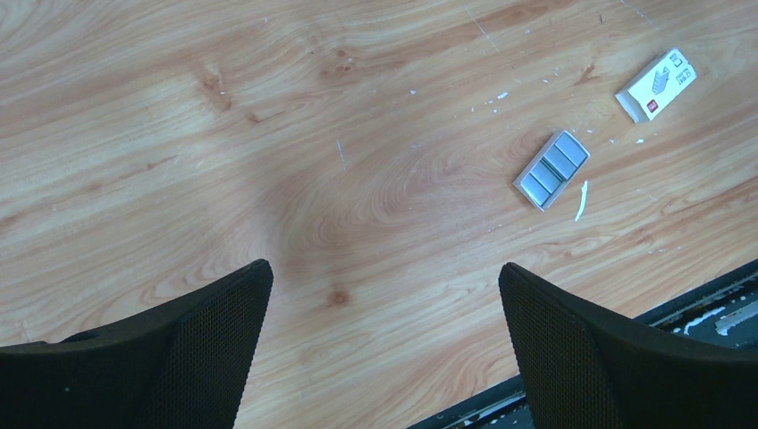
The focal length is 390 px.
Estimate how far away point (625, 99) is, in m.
0.30
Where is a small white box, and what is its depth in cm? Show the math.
Location: (667, 76)
Opposite edges: (643, 70), (671, 100)
Span in pixels = sqrt((671 - 643)^2 + (100 - 70)^2) = 41 px
Actual span ≈ 3.3 cm
Distance from the camera = focal length * actual span / span in pixels = 390 * 3.3 / 41 = 31.4 cm
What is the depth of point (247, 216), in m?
0.27
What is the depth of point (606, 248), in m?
0.32
